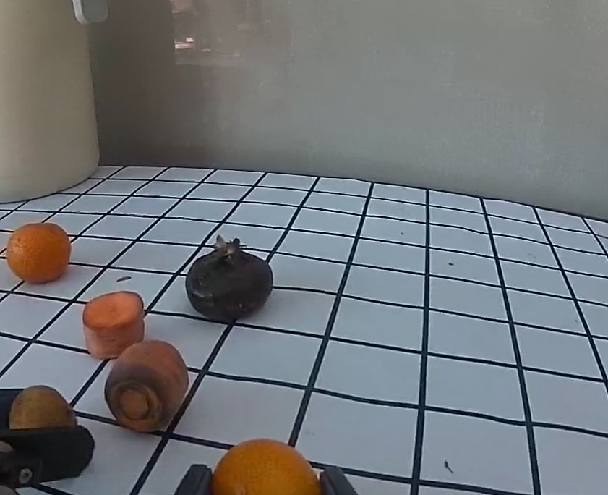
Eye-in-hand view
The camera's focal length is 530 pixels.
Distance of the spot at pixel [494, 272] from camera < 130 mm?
No

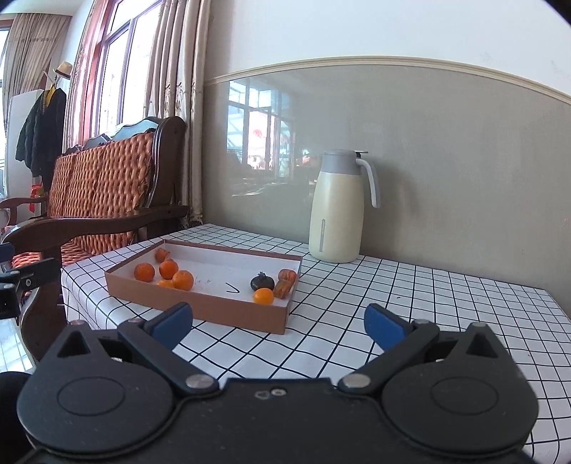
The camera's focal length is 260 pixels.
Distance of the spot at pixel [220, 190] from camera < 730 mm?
No

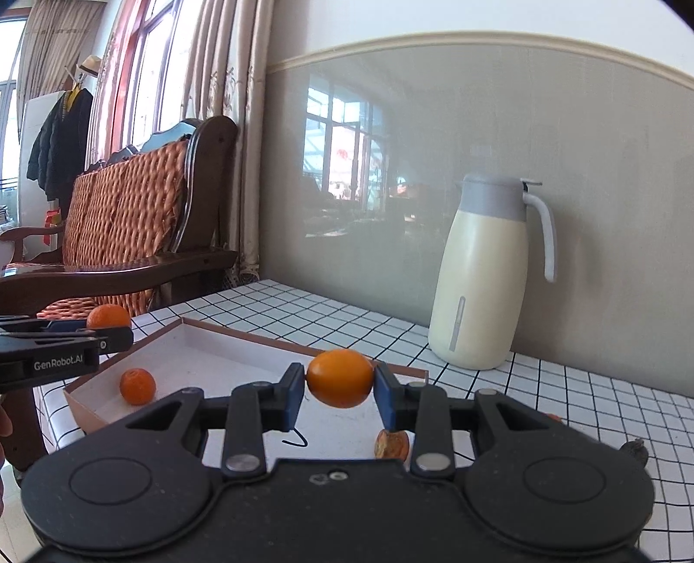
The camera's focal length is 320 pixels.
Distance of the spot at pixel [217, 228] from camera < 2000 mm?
Yes

